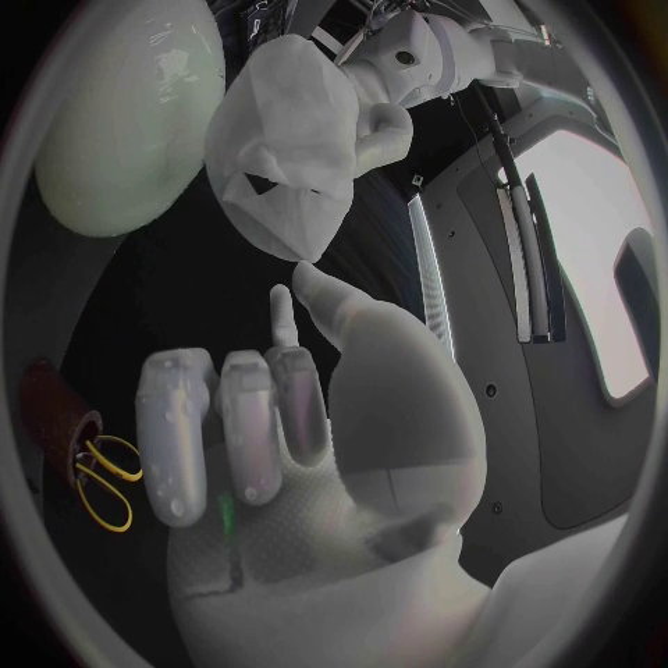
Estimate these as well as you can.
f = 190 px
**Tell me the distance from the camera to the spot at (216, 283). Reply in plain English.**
It's 0.534 m away.

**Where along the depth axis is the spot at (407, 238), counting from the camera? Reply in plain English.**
Looks like 1.891 m.

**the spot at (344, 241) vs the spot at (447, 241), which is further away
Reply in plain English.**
the spot at (447, 241)

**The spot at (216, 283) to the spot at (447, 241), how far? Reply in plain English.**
My estimate is 2.110 m.

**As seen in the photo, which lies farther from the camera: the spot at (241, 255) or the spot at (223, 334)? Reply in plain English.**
Farther: the spot at (241, 255)

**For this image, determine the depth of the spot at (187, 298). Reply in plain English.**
Its depth is about 0.463 m.

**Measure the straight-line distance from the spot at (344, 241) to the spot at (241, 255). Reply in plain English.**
0.650 m or so.

